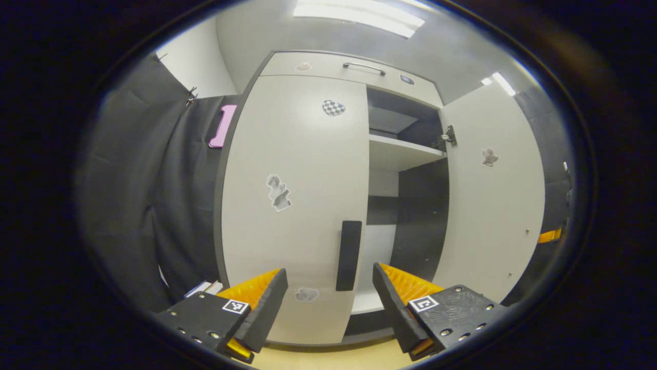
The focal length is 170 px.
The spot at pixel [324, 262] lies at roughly 0.26 m from the camera.
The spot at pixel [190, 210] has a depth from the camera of 0.63 m.
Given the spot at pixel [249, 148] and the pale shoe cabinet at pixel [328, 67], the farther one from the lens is the pale shoe cabinet at pixel [328, 67].
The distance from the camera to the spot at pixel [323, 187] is 0.28 m.
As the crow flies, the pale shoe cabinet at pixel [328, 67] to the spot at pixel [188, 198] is 0.91 m.
